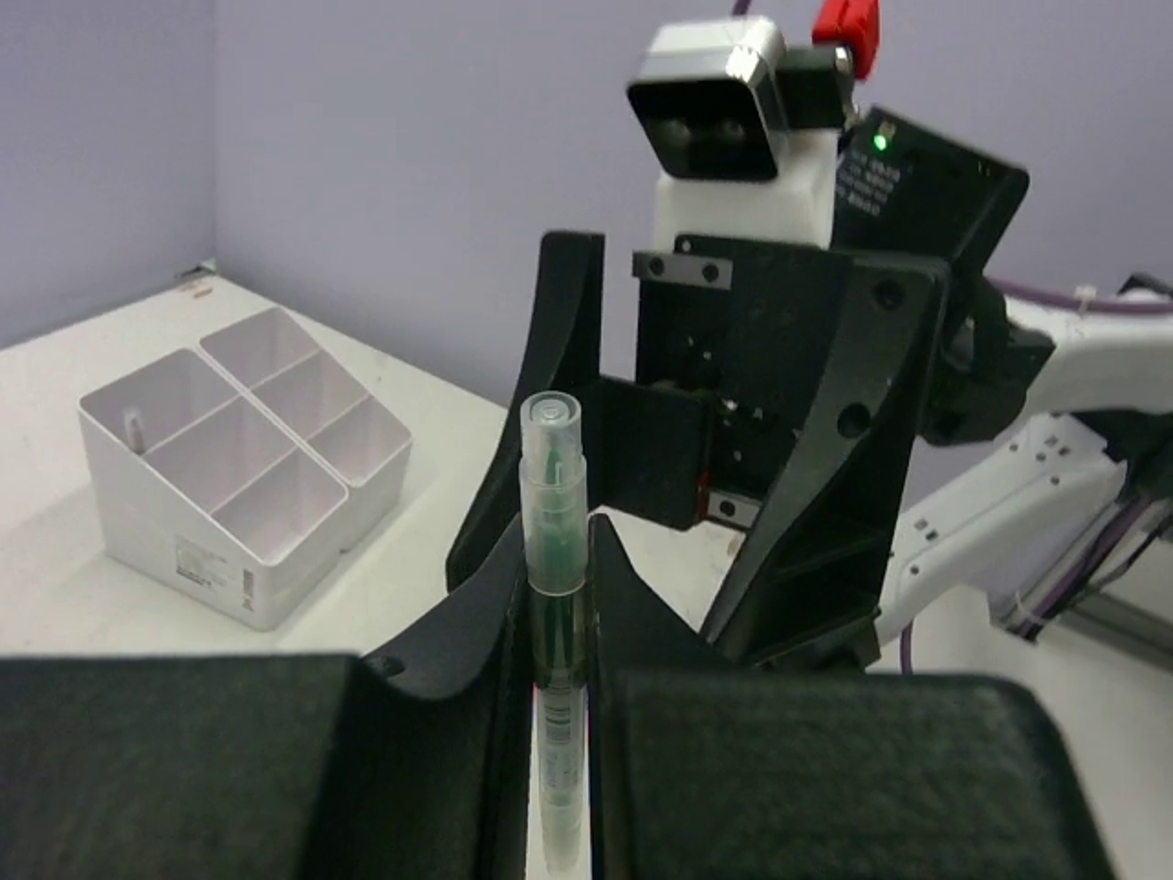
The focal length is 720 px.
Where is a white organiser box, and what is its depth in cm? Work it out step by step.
Pixel: (246, 459)
Edges: (128, 564), (331, 357)
Apparent size = sqrt((331 - 128)^2 + (564 - 357)^2) = 290 px
True size ≈ 21.6 cm
Depth = focal length * true size / apparent size = 720 * 21.6 / 290 = 53.6 cm
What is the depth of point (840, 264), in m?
0.192
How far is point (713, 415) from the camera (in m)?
0.237
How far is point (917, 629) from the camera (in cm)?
69.8
